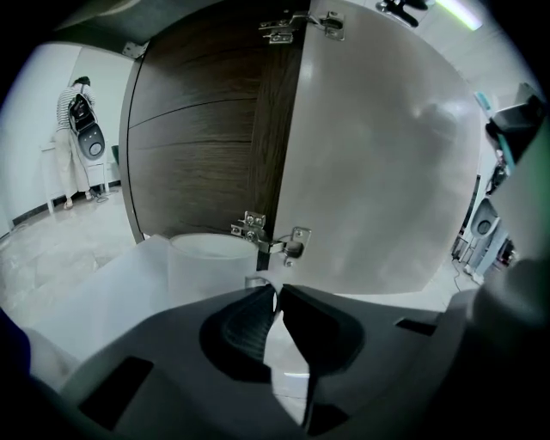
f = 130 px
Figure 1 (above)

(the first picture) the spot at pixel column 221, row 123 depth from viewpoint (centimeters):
14.5
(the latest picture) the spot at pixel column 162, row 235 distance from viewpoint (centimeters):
24.6
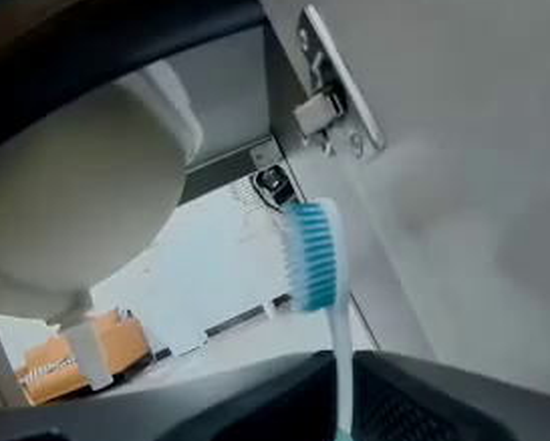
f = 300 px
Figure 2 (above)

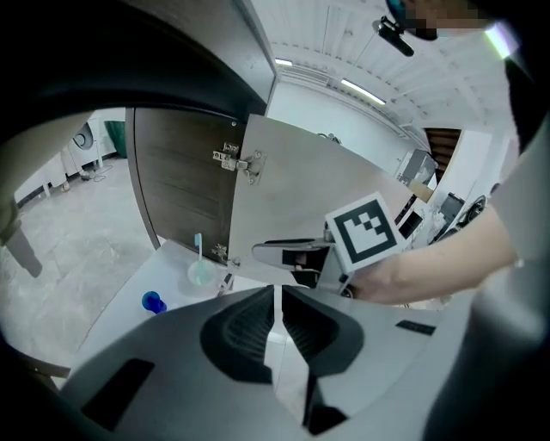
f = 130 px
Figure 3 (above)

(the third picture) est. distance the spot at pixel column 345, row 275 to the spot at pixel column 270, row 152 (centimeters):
21.3
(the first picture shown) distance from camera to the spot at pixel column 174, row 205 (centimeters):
20.9
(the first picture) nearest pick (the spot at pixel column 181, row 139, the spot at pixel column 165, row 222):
spot at pixel column 181, row 139
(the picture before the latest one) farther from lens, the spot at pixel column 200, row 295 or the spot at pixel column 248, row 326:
spot at pixel column 200, row 295
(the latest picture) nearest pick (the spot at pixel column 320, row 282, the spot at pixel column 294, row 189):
spot at pixel column 320, row 282
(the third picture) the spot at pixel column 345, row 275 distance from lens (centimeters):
13.4
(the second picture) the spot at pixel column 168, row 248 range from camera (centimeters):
328.6
